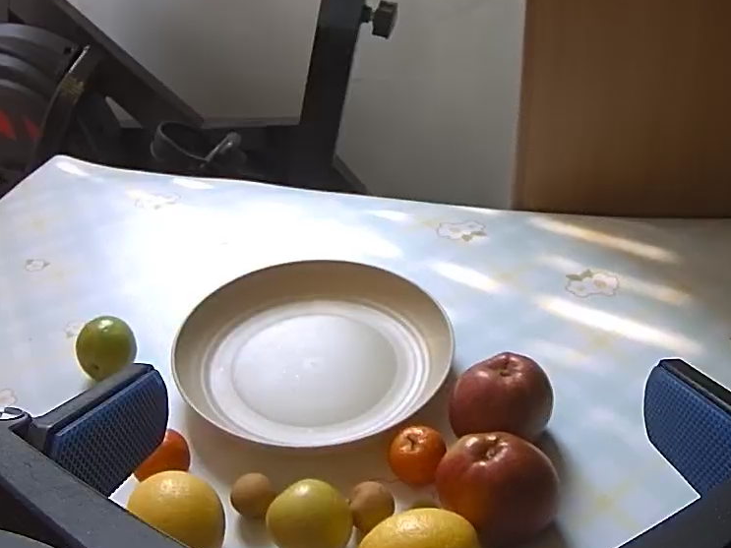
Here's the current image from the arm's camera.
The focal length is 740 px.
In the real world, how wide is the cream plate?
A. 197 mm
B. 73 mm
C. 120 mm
A
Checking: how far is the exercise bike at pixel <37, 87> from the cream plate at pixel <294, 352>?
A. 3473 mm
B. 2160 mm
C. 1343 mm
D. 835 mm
D
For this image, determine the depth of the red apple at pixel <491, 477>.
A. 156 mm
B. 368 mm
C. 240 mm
B
